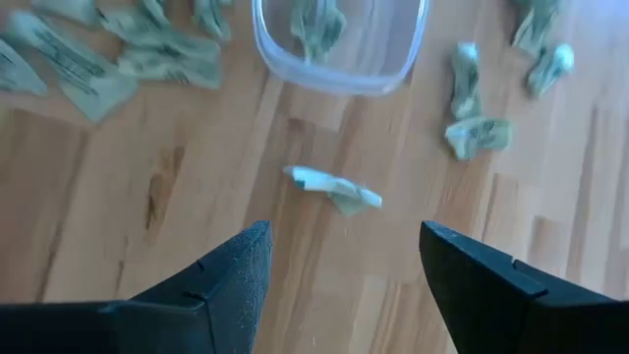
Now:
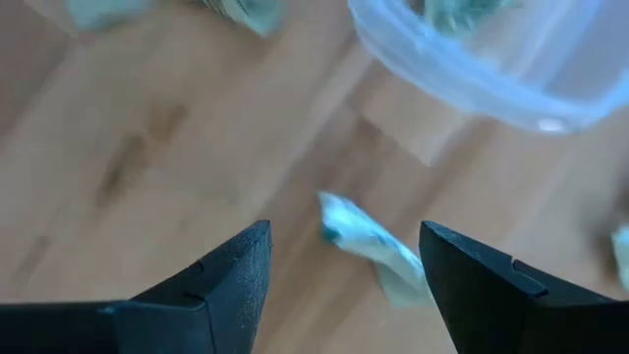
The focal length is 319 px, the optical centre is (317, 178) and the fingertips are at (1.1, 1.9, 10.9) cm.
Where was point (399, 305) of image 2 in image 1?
[350, 214]
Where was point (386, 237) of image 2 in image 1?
[330, 177]
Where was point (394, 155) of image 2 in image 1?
[316, 132]
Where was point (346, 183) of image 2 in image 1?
[296, 156]
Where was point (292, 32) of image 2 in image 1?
[231, 80]
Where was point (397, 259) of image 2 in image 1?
[339, 184]
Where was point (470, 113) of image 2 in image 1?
[346, 95]
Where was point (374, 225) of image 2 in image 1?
[321, 173]
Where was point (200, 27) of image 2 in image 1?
[173, 94]
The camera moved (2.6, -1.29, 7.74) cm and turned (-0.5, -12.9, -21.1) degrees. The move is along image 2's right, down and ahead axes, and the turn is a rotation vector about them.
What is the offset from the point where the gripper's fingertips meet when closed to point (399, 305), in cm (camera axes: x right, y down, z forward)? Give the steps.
Match in image 1: (350, 214)
Lens distortion: small
Without the rotation = (350, 214) rotated by (0.5, 12.9, 21.1) degrees = (408, 236)
Parallax in y = 236 - 305 = -69 px
Pixels from centre = 236 - 178 = 58 px
Depth = (focal length × move down - pixels from centre × move ahead) / parallax = (319 × (-1.29) - 58 × 7.74) / (-69) = (-411.51 - 448.92) / (-69) = -860.43 / (-69) = 12.5 cm
Right of the camera = (x - centre x) × depth / focal length = (399 - 317) × 12.5 / 319 = 3.2 cm
Down from the camera = (y - centre y) × depth / focal length = (305 - 178) × 12.5 / 319 = 5.0 cm
Offset = (right, down, depth) - fingertips = (3.2, 5.0, 12.5) - (1.1, 1.9, 10.9) = (2.1, 3.1, 1.6) cm
Would the fingertips close on that exact spot? no
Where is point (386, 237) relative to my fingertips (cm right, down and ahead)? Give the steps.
Match in image 1: (330, 177)
Lens distortion: small
Without the rotation = (330, 177) rotated by (0.5, 12.9, 21.1) degrees = (402, 193)
Parallax in y = 193 - 237 = -44 px
Pixels from centre = 193 - 178 = 15 px
Depth = (focal length × move down - pixels from centre × move ahead) / parallax = (319 × (-1.29) - 15 × 7.74) / (-44) = (-411.51 - 116.1) / (-44) = -527.61 / (-44) = 12.0 cm
Right of the camera = (x - centre x) × depth / focal length = (386 - 317) × 12.0 / 319 = 2.6 cm
Down from the camera = (y - centre y) × depth / focal length = (237 - 178) × 12.0 / 319 = 2.2 cm
Offset = (right, down, depth) - fingertips = (2.6, 2.2, 12.0) - (1.1, 1.9, 10.9) = (1.5, 0.3, 1.1) cm
Would the fingertips close on that exact spot? maybe
